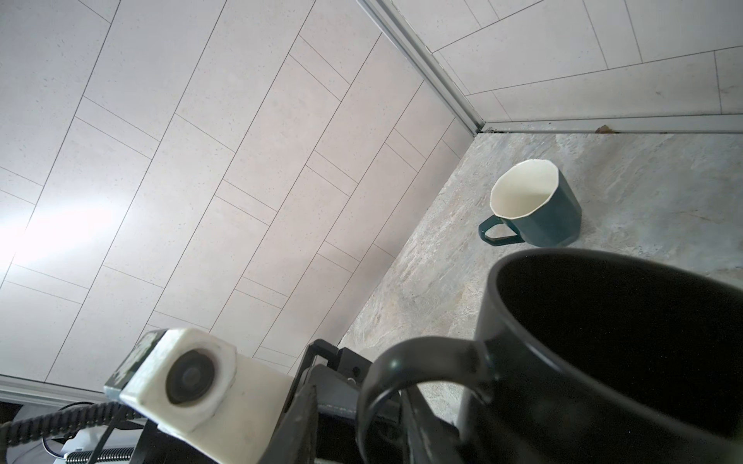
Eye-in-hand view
Prompt: Which vertical image direction should the gripper follow to keep its distance from the black mug @ <651, 356>?
Response: down

Prompt: Answer farther or closer: relative to the camera, which way must the black mug @ <651, 356> move to reach the handle @ <504, 240>?
Response: farther

Prompt: would sliding the gripper to the right take it further from the teal mug @ <553, 223>?
Response: no

Prompt: Hey, can you tell whether the gripper is left or right of the handle @ <504, 240> in this picture?
Response: left

Prompt: Need to move the gripper toward the black mug @ <651, 356> — which way sideways should it go?
Response: right

Prompt: If the robot picked up the black mug @ <651, 356> and carried it to the teal mug @ <553, 223>, would that object end up farther from the camera or closer to it than where it started?
Response: farther

Prompt: Judging by the image, which way, down or up, should the black mug @ <651, 356> go to reach the handle @ <504, 240>?
Response: up

Prompt: Within the camera frame, is the teal mug @ <553, 223> situated up or down from the black mug @ <651, 356>?
Response: up

